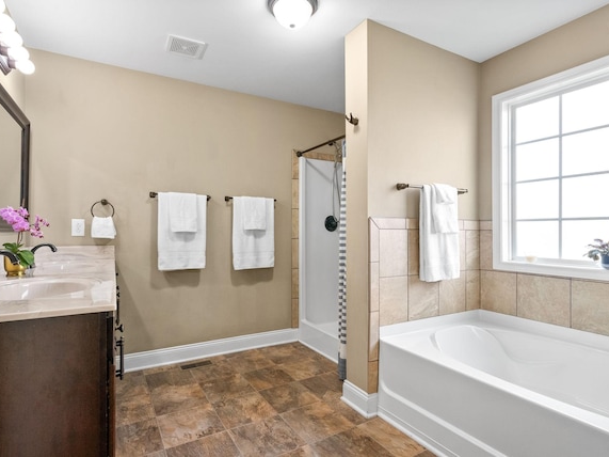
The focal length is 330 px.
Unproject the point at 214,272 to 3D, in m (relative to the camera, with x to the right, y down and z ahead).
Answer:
(-0.78, 0.38, 2.87)

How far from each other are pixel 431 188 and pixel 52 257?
8.24 feet

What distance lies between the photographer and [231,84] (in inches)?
111

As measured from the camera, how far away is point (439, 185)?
2.19 m

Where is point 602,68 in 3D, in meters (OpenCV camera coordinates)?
(1.69, -0.91, 1.97)

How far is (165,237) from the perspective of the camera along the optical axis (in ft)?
8.38

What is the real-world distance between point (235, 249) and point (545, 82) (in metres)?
2.51

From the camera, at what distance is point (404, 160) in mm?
2157

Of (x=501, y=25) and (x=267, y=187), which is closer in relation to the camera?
(x=501, y=25)

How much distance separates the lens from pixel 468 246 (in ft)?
8.25

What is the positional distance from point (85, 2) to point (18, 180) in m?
1.12

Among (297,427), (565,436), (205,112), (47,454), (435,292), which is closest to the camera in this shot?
(47,454)

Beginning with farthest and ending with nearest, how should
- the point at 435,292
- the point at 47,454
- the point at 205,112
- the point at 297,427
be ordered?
the point at 205,112 → the point at 435,292 → the point at 297,427 → the point at 47,454

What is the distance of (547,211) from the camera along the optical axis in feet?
7.54

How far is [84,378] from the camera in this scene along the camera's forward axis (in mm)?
982

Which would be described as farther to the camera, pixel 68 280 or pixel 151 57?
pixel 151 57

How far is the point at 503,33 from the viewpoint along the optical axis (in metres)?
2.20

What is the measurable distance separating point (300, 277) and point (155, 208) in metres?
1.47

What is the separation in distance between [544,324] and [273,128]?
2.58 meters

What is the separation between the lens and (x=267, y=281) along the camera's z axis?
10.3 ft

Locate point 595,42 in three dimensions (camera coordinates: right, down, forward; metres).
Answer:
(1.67, -1.07, 1.99)

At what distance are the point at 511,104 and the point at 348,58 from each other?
4.14 feet

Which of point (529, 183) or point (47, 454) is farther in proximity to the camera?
point (529, 183)
